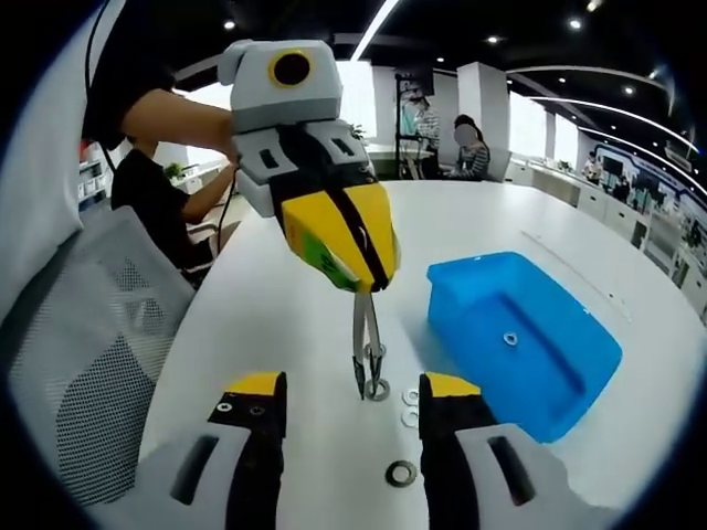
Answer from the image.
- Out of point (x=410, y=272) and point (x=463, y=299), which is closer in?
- Point (x=463, y=299).
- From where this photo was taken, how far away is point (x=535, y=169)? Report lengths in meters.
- About 2.043 m.
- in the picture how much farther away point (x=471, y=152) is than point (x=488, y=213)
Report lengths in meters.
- About 1.249 m.
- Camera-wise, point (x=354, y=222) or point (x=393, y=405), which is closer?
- Point (x=354, y=222).
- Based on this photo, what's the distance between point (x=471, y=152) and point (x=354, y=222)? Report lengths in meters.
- About 2.183 m.
